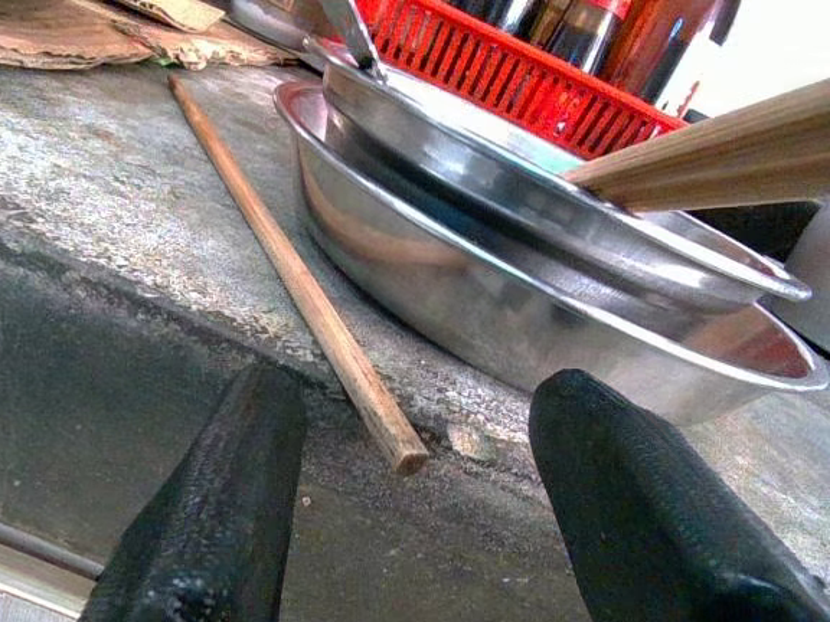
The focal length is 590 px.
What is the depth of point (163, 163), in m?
0.162
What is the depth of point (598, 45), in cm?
39.7
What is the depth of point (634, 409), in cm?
8.2
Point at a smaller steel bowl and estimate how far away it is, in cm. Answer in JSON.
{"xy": [502, 317], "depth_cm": 11.6}
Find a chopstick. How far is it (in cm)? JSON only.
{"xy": [376, 406], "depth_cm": 9.5}
